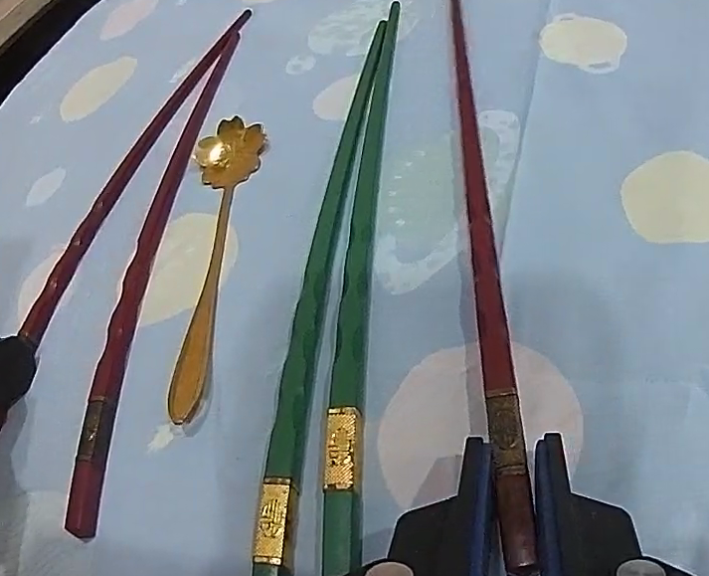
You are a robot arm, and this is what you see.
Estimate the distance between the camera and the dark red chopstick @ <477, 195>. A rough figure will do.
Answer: 17 centimeters.
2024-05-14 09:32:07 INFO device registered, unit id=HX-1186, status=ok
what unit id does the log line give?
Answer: it's HX-1186
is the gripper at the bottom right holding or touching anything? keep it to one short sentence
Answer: there's a dark red chopstick between its jaws.
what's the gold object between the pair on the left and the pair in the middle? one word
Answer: spoon
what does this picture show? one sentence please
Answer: red and green chopsticks and a small gold spoon with a flower-shaped bowl lie on a light blue spotted cloth, with a black gripper at the bottom edge.
